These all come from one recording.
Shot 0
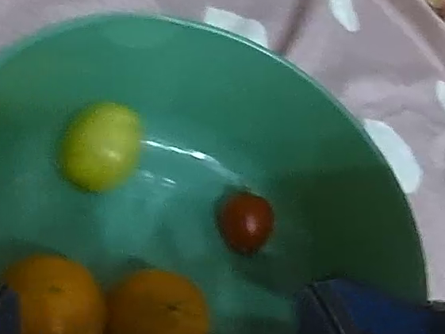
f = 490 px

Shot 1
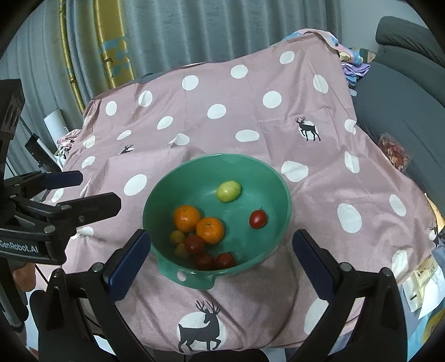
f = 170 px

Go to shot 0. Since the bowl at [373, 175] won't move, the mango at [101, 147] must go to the right in the image to meet it.
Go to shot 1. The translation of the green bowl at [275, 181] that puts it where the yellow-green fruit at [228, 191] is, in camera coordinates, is 68 mm left, 18 mm down and 52 mm forward.
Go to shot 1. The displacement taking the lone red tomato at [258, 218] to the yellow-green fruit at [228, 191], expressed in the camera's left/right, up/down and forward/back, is 45 mm left, 41 mm up and 39 mm forward.
